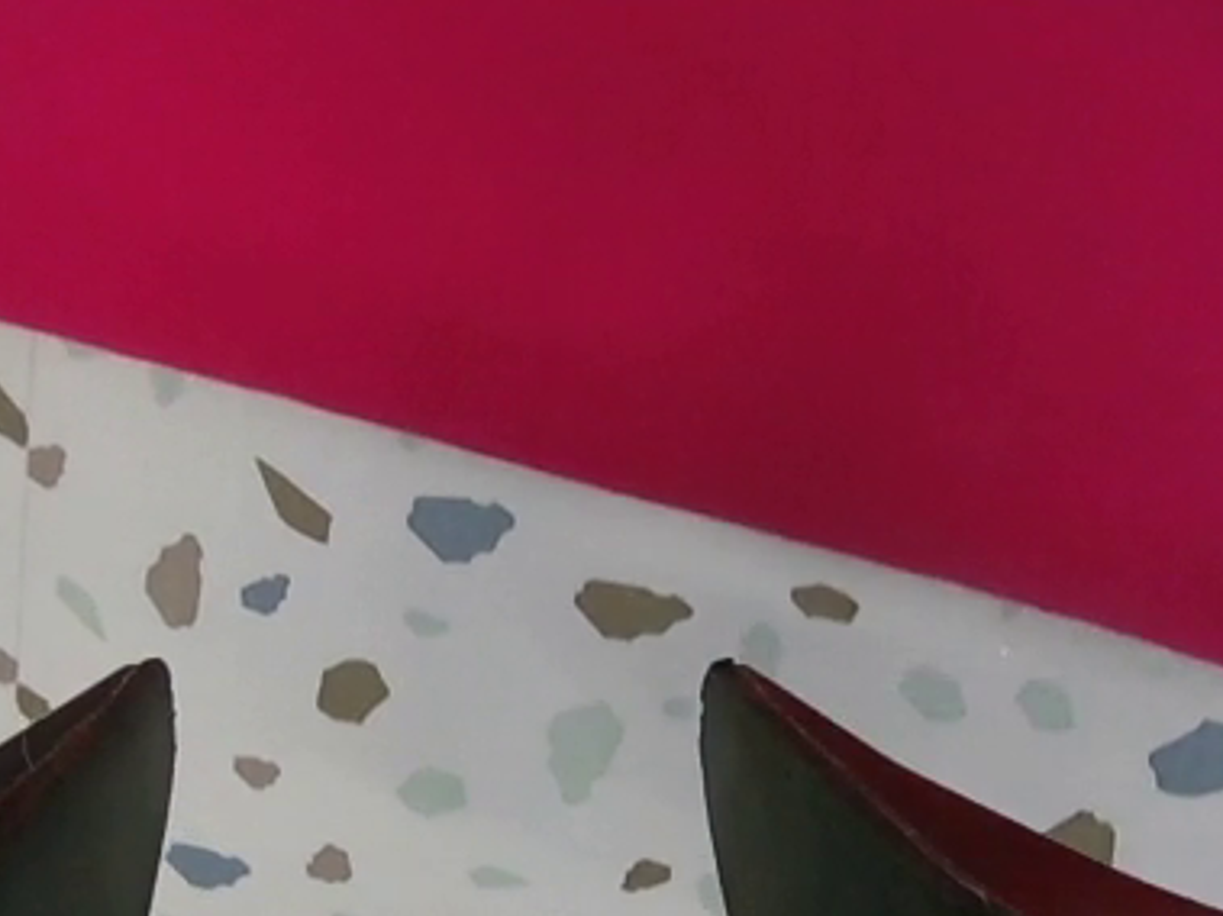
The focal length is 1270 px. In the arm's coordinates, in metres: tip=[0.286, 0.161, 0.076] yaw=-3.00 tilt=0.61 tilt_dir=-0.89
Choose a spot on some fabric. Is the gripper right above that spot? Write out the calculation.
Fabric: pixel (895, 153)
Going straight down, the gripper lands at: (575, 516)
Error right in the image ≈ 0.044 m
Error up in the image ≈ 0.058 m
Image right, in the arm's axes = (cos(yaw), sin(yaw)) = (cos(-3.00), sin(-3.00)) = (-0.990, -0.141)
Image up, in the arm's axes = (-sin(yaw), cos(yaw)) = (0.141, -0.990)
Move = error right · image right + error up · image up = 0.044 · (-0.990, -0.141) + 0.058 · (0.141, -0.990) = (-0.035, -0.064) m
Goal = tip + move = (0.286, 0.161) + (-0.035, -0.064) = (0.251, 0.097) m
Distance to move = √((-0.035)² + (-0.064)²) = 0.073 m
Lined up (within 0.02 m)? 0.073 ≥ 0.02, so no
